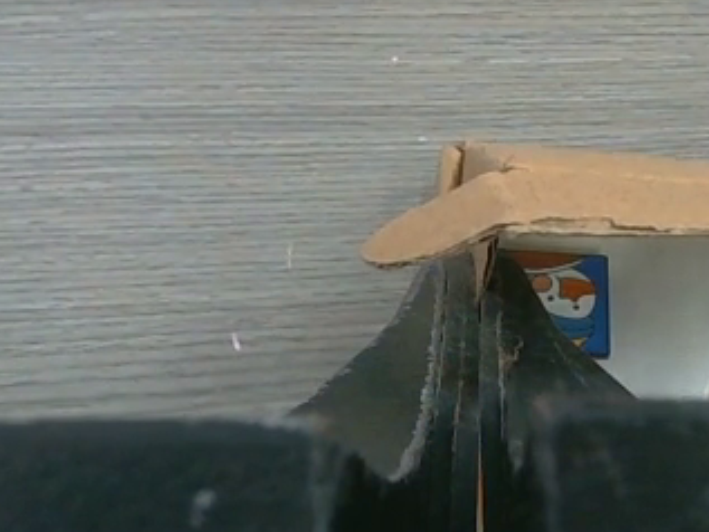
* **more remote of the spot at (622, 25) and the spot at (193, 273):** The spot at (622, 25)
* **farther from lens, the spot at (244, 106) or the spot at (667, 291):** The spot at (244, 106)
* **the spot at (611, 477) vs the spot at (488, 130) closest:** The spot at (611, 477)
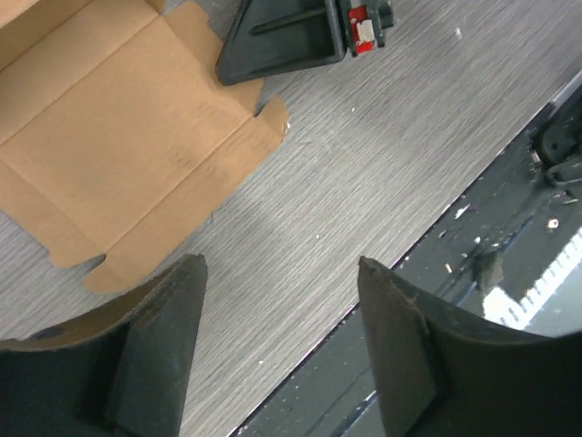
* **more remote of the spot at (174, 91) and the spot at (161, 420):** The spot at (174, 91)
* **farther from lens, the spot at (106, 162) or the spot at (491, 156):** The spot at (491, 156)
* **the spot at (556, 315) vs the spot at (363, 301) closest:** The spot at (363, 301)
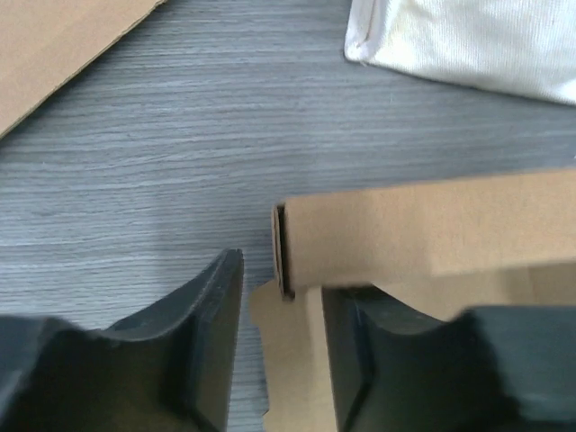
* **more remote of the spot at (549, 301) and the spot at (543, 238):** The spot at (549, 301)
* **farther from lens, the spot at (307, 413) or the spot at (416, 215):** The spot at (307, 413)
